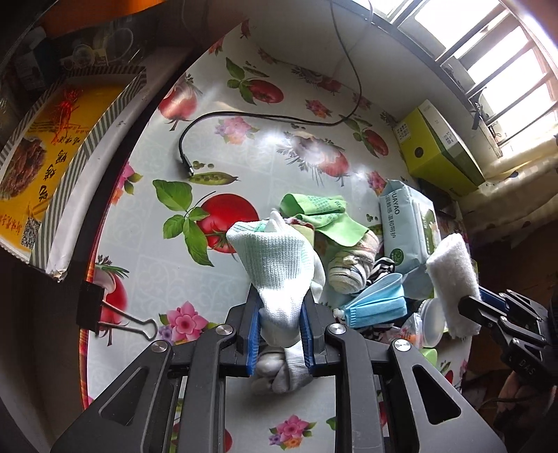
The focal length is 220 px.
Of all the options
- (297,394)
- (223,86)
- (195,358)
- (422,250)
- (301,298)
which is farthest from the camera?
(223,86)

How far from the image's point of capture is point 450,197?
0.464 m

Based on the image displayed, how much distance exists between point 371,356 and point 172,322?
0.181 metres

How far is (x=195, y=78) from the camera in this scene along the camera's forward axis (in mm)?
229

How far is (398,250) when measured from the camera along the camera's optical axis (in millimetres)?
263

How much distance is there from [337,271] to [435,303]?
6.46 inches

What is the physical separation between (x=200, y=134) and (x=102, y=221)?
0.161 metres

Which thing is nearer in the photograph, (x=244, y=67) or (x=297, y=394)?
(x=297, y=394)

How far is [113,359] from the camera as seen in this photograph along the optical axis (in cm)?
13.9

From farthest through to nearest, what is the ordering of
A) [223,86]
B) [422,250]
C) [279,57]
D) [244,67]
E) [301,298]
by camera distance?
[279,57] > [244,67] > [223,86] > [422,250] > [301,298]

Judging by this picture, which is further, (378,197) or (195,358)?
(378,197)

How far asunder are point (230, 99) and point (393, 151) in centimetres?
35.9

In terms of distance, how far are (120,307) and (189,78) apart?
29.5 cm

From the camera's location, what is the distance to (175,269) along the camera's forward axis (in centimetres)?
19.3

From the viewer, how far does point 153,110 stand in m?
0.256

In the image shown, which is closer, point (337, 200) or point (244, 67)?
point (337, 200)

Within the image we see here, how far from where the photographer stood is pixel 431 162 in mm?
350

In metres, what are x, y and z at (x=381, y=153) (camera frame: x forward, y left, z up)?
(0.380, -0.213, 0.164)

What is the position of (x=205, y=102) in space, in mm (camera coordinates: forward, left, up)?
(254, 104, 188)

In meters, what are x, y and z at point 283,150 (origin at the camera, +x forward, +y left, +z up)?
(0.284, -0.008, 0.116)

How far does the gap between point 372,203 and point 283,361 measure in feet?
0.873

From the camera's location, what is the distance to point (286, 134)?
0.296m

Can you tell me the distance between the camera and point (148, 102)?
0.248 m
